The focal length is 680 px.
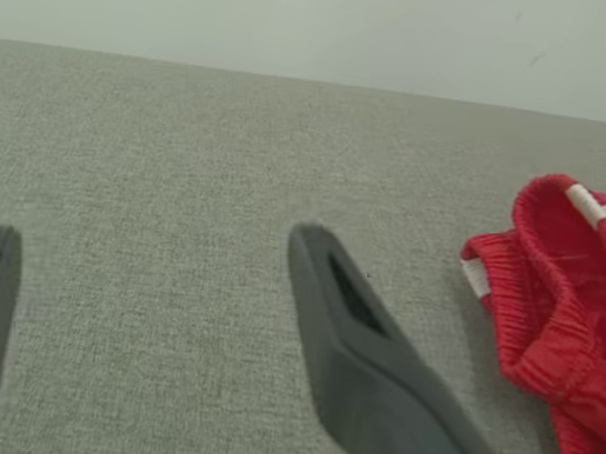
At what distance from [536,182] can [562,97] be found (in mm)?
446

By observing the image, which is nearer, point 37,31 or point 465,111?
point 465,111

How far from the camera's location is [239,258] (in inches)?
10.38

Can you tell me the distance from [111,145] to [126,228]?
6.9 centimetres

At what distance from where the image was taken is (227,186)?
303 mm

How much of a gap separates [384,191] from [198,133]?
3.78 inches

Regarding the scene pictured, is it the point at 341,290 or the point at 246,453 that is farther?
the point at 246,453

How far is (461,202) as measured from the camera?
33.4cm

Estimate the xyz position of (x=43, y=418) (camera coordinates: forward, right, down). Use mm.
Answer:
(191, -76, 58)

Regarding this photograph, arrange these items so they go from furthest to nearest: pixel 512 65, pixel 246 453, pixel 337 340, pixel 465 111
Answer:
pixel 512 65 > pixel 465 111 > pixel 246 453 > pixel 337 340

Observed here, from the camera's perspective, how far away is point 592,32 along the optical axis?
0.638 metres

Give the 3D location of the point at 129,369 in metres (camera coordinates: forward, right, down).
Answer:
(0.212, -0.055, 0.046)

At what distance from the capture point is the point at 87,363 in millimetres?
209

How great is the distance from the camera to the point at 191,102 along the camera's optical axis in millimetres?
378

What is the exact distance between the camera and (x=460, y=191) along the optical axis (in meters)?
0.343

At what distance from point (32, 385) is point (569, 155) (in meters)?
0.329

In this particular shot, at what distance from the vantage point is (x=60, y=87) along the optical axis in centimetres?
36.7

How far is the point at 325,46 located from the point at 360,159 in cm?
29.3

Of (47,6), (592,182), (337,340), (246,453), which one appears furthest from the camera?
(47,6)

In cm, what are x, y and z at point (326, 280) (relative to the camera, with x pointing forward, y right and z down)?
(9.2, 0.3, 0.7)

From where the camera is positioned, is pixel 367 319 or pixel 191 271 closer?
pixel 367 319

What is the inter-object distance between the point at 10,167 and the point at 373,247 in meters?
0.162

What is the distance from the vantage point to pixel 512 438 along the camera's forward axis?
22.9 cm
